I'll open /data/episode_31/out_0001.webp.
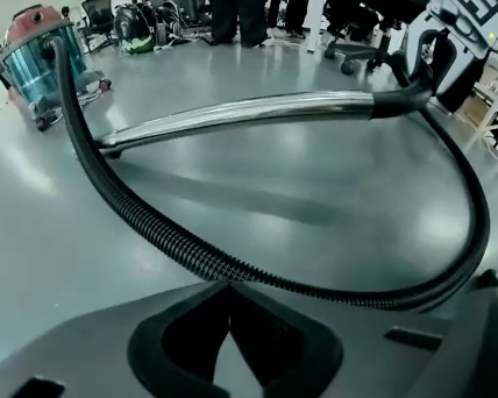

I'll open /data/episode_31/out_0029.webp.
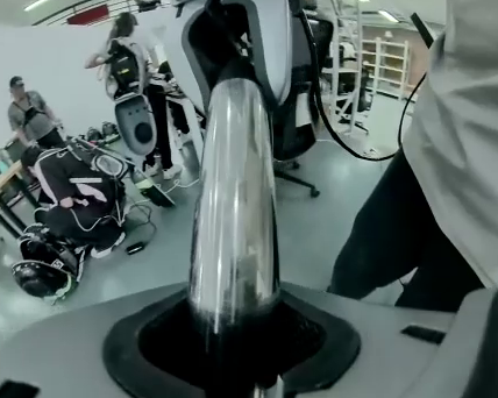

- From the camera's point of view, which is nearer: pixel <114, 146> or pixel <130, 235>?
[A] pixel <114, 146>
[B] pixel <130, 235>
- B
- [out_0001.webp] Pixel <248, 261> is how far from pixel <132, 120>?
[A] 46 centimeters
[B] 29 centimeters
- A
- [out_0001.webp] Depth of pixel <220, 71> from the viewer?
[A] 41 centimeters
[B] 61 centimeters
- B
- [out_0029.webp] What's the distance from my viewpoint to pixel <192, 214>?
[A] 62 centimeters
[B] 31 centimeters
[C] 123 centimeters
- C
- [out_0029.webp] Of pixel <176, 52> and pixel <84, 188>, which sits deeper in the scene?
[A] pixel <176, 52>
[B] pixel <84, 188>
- B
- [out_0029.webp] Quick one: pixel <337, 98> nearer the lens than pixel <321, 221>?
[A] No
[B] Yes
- A
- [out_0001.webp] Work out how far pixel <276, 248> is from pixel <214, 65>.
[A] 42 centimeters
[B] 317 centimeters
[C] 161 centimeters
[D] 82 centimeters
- D
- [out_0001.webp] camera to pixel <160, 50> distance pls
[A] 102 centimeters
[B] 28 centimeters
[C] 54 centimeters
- A
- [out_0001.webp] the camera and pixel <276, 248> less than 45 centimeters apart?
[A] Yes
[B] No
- A
